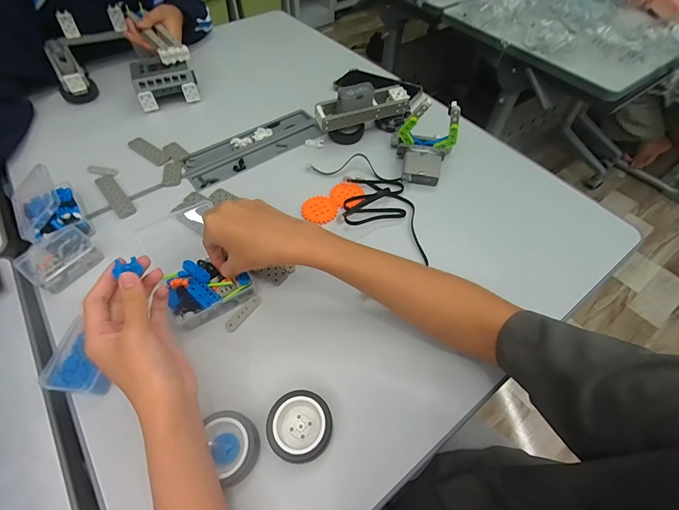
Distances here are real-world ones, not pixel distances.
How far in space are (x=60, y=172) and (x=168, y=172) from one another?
164 millimetres

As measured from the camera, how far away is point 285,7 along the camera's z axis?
197.9 cm

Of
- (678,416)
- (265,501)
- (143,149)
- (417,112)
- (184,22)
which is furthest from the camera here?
(184,22)

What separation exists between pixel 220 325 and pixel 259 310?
46mm

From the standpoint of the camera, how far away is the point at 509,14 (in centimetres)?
80.8

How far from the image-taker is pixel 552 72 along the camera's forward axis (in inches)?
30.77

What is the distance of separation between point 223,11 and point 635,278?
226.8 centimetres

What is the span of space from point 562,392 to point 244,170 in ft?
1.621

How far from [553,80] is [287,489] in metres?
0.963

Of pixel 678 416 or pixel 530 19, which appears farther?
pixel 530 19

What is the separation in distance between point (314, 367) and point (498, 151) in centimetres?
48.6

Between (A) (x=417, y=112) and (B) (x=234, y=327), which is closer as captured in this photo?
(B) (x=234, y=327)

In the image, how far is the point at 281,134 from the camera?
59.3cm

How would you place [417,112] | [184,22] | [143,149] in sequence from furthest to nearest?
[184,22], [143,149], [417,112]

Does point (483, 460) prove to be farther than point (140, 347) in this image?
Yes

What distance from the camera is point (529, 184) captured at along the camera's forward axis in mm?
580

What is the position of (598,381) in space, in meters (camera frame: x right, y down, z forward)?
(0.188, 0.091, 0.243)

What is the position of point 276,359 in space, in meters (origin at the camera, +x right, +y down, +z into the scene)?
(-0.069, 0.114, 0.368)

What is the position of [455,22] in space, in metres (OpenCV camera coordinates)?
(0.301, -0.602, 0.870)

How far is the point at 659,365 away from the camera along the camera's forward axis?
0.738ft

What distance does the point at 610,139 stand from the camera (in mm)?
1389

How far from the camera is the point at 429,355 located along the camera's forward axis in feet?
1.207

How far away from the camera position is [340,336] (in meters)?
0.381
